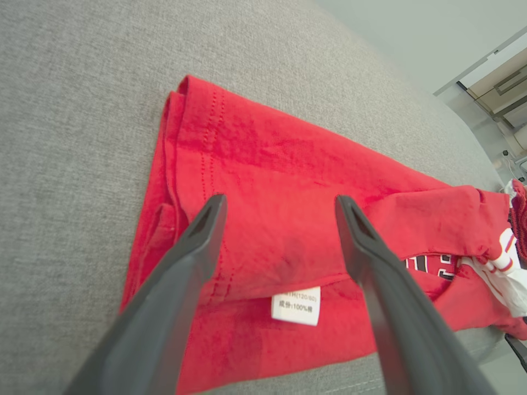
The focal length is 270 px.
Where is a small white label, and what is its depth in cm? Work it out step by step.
Position in the image: (296, 305)
Opposite edges: (295, 291), (295, 322)
Size in pixels = 322 - 291 = 31 px
Real size ≈ 1.4 cm
Distance = focal length · real size / size in pixels = 270 · 1.4 / 31 = 12.2 cm
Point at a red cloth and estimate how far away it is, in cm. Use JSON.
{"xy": [276, 219], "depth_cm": 13.1}
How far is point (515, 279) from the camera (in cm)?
22.4
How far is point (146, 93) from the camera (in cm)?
13.1
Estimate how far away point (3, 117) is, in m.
0.097
